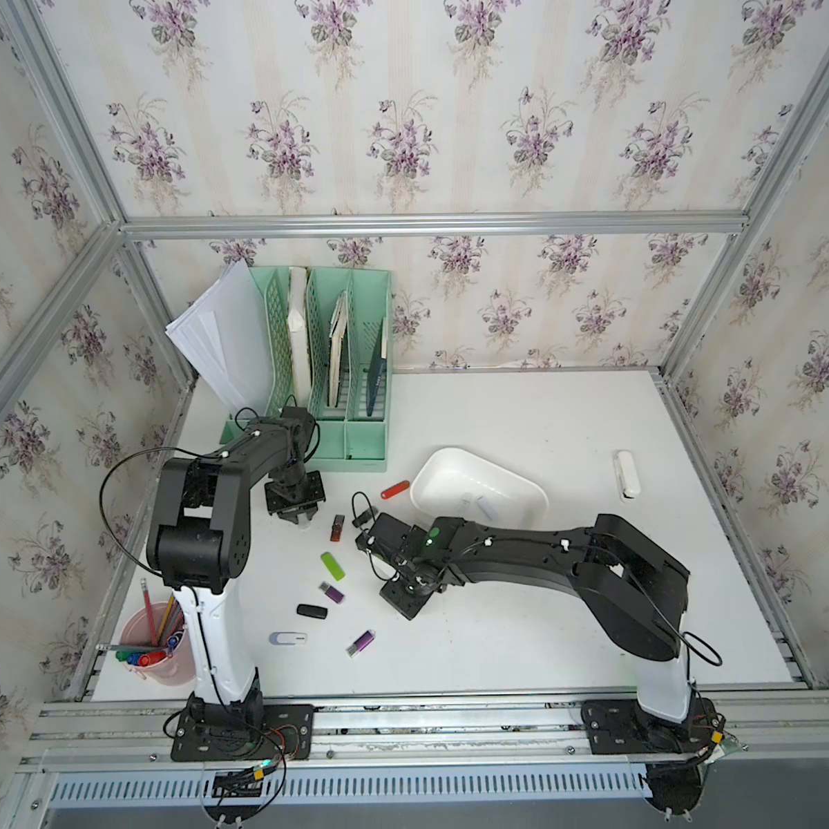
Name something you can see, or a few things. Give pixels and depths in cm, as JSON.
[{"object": "white blue usb flash drive", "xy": [486, 504], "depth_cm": 99.4}, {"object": "white eraser block", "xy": [628, 472], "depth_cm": 101.0}, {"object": "white book in organizer", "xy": [298, 356], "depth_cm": 100.0}, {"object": "beige notebook in organizer", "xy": [335, 356], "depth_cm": 103.2}, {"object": "purple silver small usb drive", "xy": [333, 593], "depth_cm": 88.5}, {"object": "green usb flash drive", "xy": [334, 568], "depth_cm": 91.2}]
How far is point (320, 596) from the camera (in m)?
0.885
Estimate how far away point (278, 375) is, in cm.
110.2
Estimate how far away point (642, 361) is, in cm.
127.5
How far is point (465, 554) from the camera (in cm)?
60.0
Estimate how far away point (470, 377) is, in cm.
125.6
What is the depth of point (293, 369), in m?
1.031
